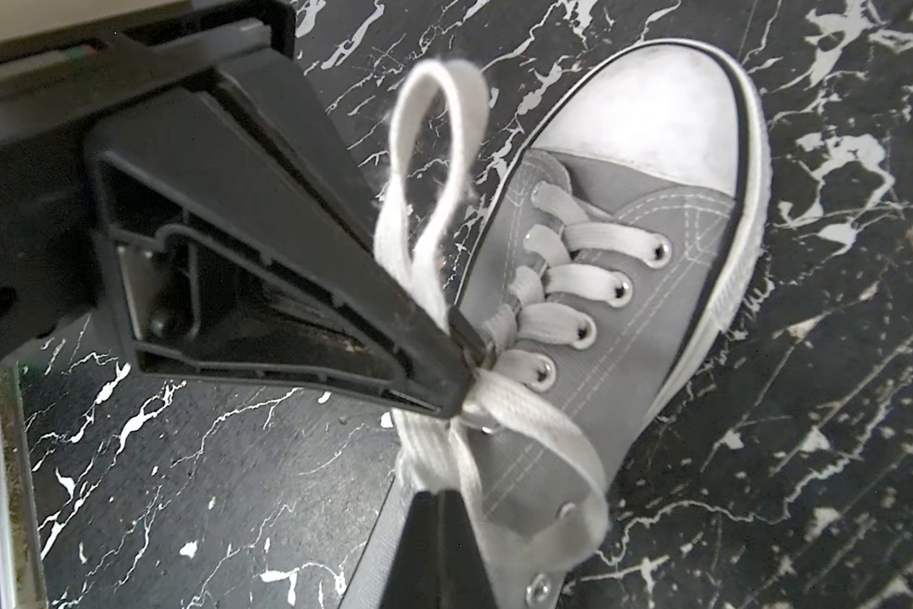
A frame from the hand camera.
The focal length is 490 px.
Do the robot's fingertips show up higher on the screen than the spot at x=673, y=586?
yes

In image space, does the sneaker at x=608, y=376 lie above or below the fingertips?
above

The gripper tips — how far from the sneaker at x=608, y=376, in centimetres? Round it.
roughly 6 centimetres

